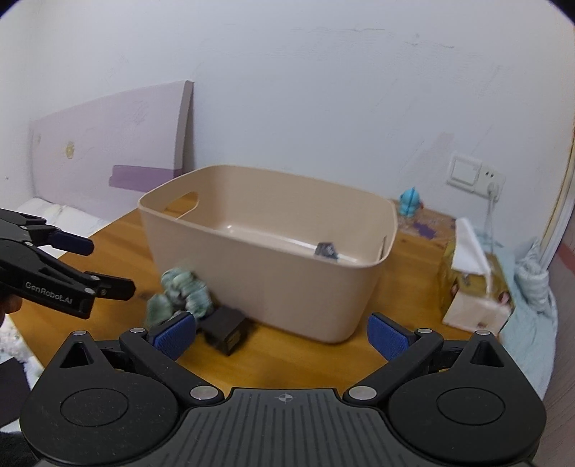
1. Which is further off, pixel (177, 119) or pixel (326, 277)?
Pixel (177, 119).
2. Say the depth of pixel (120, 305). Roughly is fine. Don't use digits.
Thirty centimetres.
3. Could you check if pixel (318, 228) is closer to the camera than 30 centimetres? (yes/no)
No.
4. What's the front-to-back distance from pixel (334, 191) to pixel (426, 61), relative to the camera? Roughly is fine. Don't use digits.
Eight centimetres.
